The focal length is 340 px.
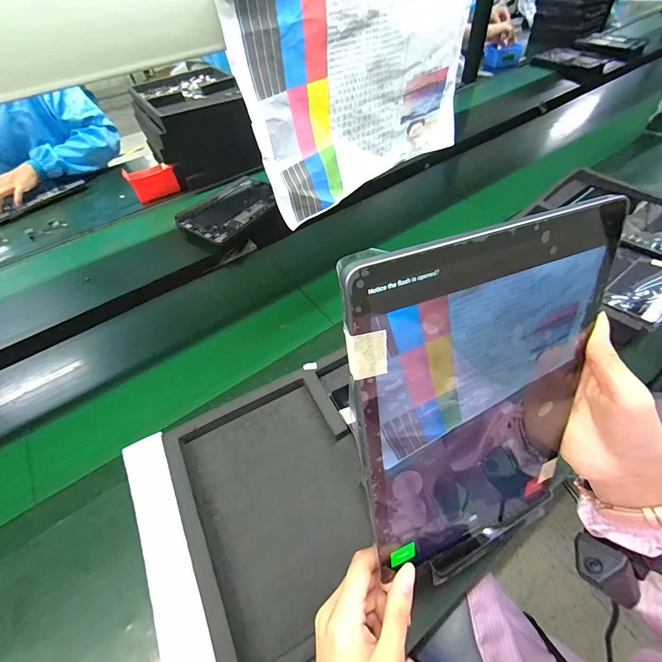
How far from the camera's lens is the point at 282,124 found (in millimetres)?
320

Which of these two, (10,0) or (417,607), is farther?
(417,607)

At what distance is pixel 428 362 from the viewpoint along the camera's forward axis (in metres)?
0.175

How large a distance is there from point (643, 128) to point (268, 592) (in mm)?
1650

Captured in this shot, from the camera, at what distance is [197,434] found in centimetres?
47.4

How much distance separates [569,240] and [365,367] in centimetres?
12.4

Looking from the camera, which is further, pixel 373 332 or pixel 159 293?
pixel 159 293

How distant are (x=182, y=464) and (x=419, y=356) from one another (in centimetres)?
39.2

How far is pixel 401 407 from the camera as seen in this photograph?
182mm

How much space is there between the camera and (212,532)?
409 mm

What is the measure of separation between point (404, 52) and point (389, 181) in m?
0.772

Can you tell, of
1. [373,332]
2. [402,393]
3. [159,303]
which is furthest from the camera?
[159,303]

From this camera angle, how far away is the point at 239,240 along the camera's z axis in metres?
0.779

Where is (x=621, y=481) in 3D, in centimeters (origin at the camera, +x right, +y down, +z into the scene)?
(19.8, 10.3, 22.9)

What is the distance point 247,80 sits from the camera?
282mm

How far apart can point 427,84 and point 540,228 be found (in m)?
0.348

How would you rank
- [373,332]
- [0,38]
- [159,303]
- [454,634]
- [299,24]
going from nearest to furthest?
[373,332]
[0,38]
[299,24]
[454,634]
[159,303]

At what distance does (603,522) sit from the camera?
26.2 centimetres

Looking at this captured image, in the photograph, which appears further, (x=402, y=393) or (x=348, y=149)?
(x=348, y=149)

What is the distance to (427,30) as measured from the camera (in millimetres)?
354

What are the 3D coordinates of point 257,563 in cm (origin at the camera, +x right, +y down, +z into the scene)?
(-8.4, 26.6, 38.5)

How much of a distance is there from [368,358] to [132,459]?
0.436 m

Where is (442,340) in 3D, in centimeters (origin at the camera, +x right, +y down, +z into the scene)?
(5.7, 0.5, 17.1)
